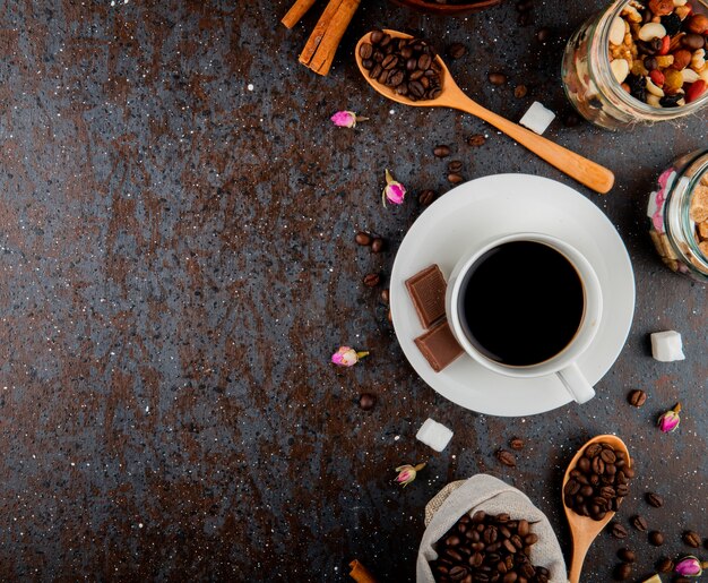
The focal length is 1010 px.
<question>Grasp planning: width of the white coffee cup at pixel (561, 358), in inches? Digits only.</question>
<answer>3</answer>
<question>Tell me if the chocolate square at pixel (428, 294) is wider than 2in. Write 1 for yes and 0 for no.</question>
<answer>0</answer>
<question>How wide is the black coffee in cup at pixel (521, 303) where the fingers would close on it, in inches? Digits only.</question>
<answer>3</answer>
<question>The pile of coffee beans at pixel (403, 66) less wide than 0.9in? Write 1 for yes and 0 for no.</question>
<answer>0</answer>
<question>Give me the width of the white saucer, please. Use inches. Digits only.</question>
<answer>6</answer>
<question>If you measured the pile of coffee beans at pixel (403, 66) with a tape, what would you get along its longest side, in inches? Digits only.</question>
<answer>2</answer>
<question>What's the range from the camera to the white coffee cup at pixel (561, 358), in inches? Digits only.</question>
<answer>22</answer>
